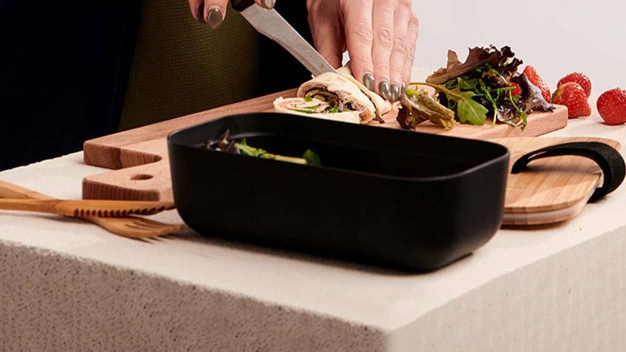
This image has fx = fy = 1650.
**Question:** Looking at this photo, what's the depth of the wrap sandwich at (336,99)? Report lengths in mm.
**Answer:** It's about 1188 mm away.

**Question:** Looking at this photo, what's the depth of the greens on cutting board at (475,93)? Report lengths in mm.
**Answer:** It's about 1199 mm away.

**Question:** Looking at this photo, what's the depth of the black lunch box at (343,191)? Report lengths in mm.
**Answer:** It's about 851 mm away.

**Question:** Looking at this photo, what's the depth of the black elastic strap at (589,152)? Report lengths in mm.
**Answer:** It's about 984 mm away.

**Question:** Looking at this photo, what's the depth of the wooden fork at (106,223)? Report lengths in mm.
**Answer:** It's about 947 mm away.

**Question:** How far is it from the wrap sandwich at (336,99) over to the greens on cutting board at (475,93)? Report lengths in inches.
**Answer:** Estimated: 4.0 in.

